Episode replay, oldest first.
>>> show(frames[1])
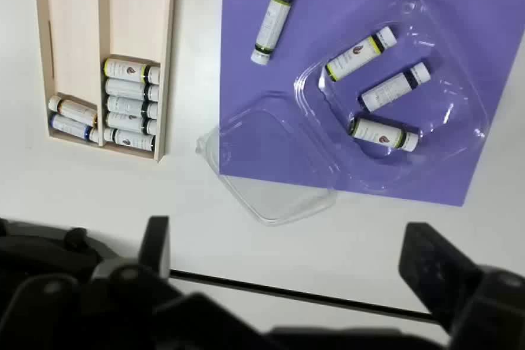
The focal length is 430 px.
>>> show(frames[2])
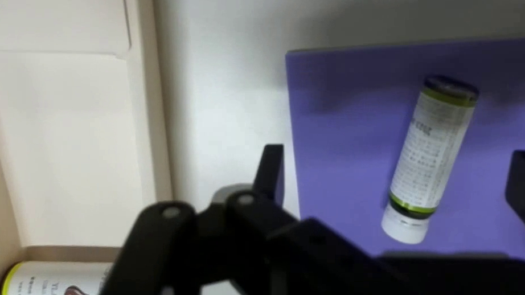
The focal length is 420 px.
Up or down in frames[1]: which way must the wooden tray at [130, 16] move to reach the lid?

down

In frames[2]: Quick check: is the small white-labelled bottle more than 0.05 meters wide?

no

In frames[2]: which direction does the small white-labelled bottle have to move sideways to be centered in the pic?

left

